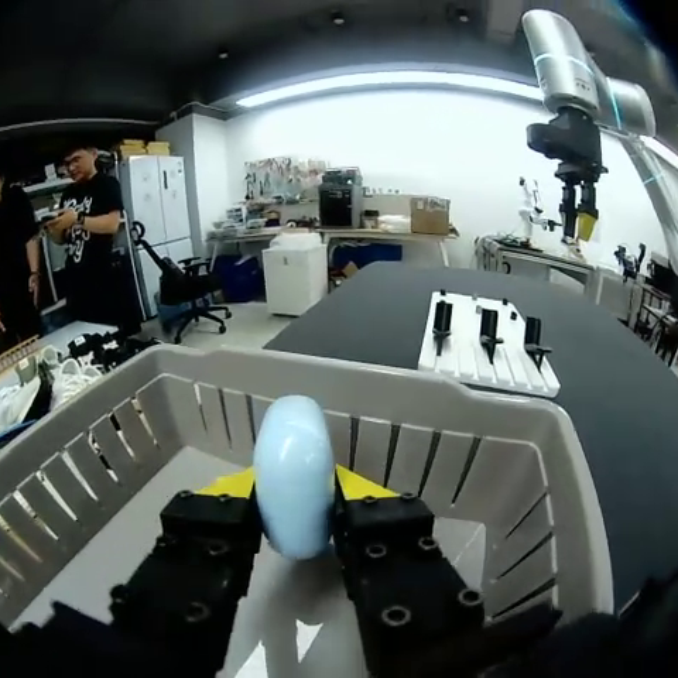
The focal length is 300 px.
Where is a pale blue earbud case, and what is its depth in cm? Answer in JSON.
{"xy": [295, 472], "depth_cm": 7.3}
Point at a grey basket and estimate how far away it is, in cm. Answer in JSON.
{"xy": [396, 408], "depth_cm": 13.1}
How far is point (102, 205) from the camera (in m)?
1.09
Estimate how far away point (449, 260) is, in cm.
281.2
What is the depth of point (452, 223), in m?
2.63
